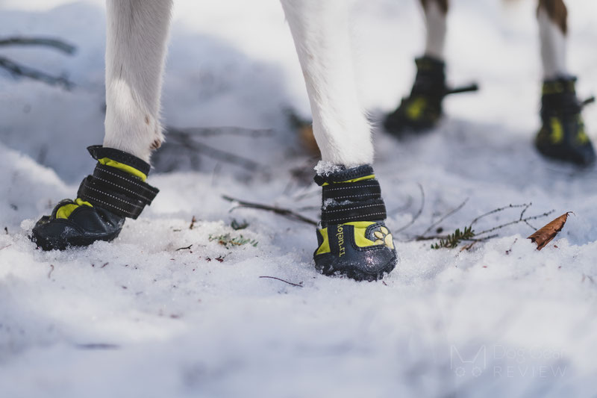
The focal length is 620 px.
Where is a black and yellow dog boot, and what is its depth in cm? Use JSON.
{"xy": [98, 203], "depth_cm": 49.3}
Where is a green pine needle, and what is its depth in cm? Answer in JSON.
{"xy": [454, 238], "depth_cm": 52.7}
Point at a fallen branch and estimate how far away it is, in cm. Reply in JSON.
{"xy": [476, 235], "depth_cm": 54.4}
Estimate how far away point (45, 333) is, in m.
0.375
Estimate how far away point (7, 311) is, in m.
0.385
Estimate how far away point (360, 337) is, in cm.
37.7
